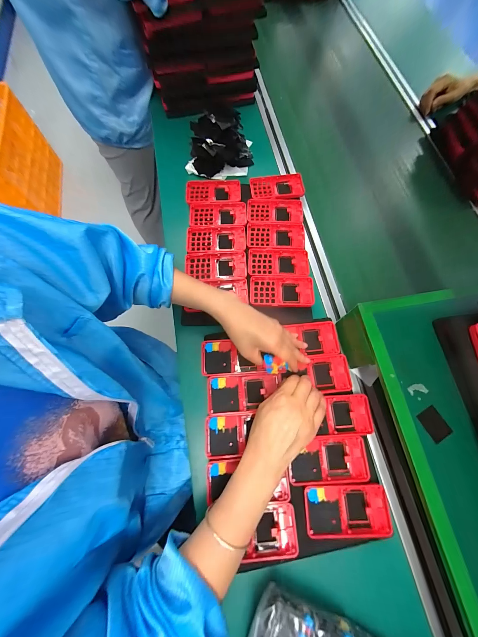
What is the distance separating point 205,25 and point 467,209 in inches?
30.54

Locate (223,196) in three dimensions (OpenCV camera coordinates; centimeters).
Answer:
(-3.6, -29.1, 54.6)

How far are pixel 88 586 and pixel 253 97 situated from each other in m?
1.033

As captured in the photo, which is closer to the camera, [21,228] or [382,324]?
[21,228]

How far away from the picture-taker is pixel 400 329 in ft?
1.174

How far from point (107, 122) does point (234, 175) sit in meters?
0.417

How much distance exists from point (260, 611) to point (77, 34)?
3.622 ft

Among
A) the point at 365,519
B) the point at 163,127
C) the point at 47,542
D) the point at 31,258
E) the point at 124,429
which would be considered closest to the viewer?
the point at 47,542

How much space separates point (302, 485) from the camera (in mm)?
360

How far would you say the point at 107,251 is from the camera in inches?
13.11

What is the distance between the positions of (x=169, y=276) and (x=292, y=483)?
37.1cm

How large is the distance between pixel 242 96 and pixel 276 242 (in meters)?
0.502

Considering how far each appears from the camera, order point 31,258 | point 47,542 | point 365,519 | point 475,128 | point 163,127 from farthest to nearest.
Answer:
point 163,127 > point 475,128 > point 365,519 > point 31,258 > point 47,542

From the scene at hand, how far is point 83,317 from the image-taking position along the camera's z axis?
27.4 cm

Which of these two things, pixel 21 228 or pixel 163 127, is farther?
pixel 163 127

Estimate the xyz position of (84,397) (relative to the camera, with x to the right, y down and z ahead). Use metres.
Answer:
(-0.148, 0.075, 0.233)

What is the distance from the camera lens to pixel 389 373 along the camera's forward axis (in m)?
0.327

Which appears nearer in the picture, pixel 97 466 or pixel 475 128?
pixel 97 466

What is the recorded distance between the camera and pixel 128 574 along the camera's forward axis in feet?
0.952

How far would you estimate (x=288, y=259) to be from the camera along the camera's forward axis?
0.481m

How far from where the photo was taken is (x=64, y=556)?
215mm

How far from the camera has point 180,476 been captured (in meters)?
0.415

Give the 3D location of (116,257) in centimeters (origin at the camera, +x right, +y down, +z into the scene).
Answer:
(-17.7, -9.0, 34.5)
